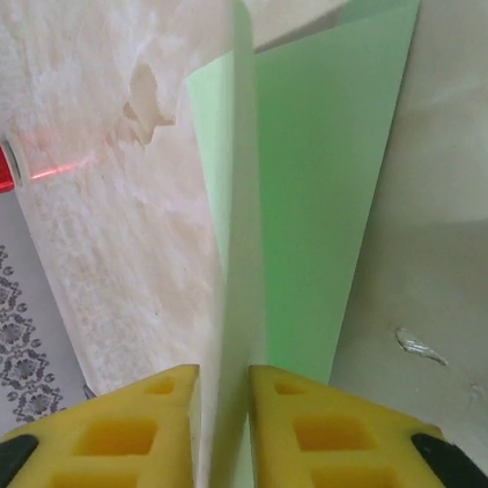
How far ahead of the fingertips is the green paper @ x=315, y=199, measured along the gripper's pointing direction? (Unit: centimetres) Reply in plain English.
The remaining forward travel before the fingers are even with the green paper @ x=315, y=199 is 2.9 centimeters.
Is the green paper @ x=315, y=199 positioned to the left or right of the gripper in this frame? Reply in plain English.
To line up with the green paper @ x=315, y=199, the gripper must shift right.
Gripper frame: the green paper @ x=315, y=199's up/down offset from the tool axis? (Unit: centimetres) Reply in plain English.
According to the wrist camera, the green paper @ x=315, y=199 sits relative to the claw's center line at 2.9 centimeters up.
